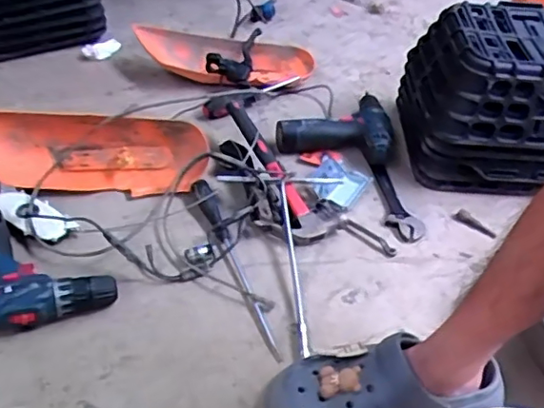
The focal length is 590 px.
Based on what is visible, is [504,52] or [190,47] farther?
[190,47]

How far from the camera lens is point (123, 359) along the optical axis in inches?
26.22

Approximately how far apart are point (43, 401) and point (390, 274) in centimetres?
44.9

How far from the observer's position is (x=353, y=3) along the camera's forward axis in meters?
1.454

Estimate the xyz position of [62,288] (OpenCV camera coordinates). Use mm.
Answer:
(-238, 96, 676)

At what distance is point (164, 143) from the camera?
881 millimetres

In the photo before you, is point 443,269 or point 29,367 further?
point 443,269

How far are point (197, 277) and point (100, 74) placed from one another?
1.699 feet

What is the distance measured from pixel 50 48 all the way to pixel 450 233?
30.83 inches

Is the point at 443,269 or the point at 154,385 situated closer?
the point at 154,385

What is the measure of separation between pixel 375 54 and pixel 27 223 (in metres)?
0.809

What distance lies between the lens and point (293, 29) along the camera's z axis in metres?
1.287

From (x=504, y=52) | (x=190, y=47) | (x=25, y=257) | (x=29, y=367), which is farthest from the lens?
(x=190, y=47)

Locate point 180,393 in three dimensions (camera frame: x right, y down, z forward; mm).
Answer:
(-99, 206, 645)

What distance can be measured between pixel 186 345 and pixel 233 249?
0.499 ft

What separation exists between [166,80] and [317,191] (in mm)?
371

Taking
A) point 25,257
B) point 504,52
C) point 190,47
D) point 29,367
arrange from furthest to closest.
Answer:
point 190,47, point 504,52, point 25,257, point 29,367

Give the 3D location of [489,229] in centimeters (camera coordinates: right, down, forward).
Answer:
(32.2, 3.8, 87.5)

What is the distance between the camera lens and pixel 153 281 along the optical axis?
2.456ft

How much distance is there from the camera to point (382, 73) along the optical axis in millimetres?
1205

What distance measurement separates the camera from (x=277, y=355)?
2.261ft

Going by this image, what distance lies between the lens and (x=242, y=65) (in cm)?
108.2

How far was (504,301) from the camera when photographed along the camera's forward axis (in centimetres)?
51.9
